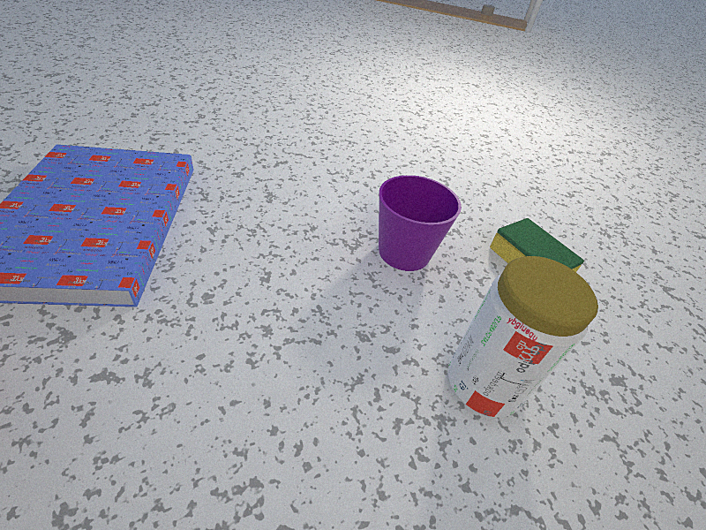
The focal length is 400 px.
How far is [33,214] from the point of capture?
1.378ft

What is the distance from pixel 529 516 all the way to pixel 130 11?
4.315 ft

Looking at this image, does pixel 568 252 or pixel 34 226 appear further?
pixel 568 252

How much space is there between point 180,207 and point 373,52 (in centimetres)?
76.3

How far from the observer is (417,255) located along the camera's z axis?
17.31 inches

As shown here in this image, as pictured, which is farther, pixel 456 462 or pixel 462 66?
pixel 462 66

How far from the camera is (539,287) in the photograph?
0.28m

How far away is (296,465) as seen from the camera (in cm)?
29.9

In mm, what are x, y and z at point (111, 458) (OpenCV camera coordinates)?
(-174, 139, 287)

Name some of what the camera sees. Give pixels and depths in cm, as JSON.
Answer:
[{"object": "cup", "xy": [418, 204], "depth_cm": 47.8}, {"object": "jar", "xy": [521, 334], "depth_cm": 26.9}, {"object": "book", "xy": [88, 225], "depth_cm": 41.8}]

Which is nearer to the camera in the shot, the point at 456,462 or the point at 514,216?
the point at 456,462

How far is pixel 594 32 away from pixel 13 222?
6.288 ft

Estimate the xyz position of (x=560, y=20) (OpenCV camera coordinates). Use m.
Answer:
(0.848, -0.995, 1.621)

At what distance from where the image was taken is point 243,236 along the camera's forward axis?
0.47 m

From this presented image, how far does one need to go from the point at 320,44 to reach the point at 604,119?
701 millimetres

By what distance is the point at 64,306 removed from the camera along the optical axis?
372 mm

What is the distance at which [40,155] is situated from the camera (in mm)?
536

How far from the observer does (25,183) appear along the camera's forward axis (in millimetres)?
454
